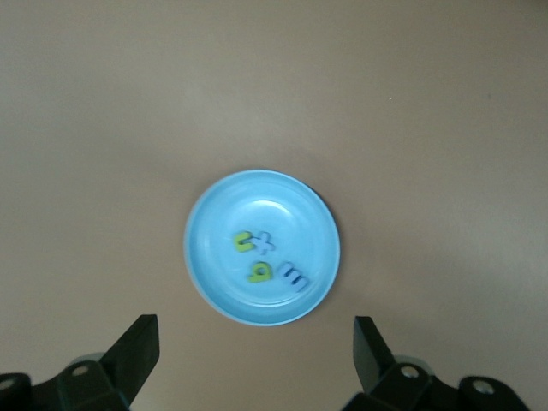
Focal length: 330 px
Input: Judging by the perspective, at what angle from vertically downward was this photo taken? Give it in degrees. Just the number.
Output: 11
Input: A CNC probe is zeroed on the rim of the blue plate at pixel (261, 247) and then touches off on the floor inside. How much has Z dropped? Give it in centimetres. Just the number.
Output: 2.0
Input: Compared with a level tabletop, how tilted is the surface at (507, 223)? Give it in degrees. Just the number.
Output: 0
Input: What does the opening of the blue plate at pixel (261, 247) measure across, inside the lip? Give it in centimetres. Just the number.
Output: 19.2
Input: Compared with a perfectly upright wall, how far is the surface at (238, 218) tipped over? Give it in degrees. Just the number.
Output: 89
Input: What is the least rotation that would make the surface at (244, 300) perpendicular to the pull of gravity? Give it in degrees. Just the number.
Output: 20
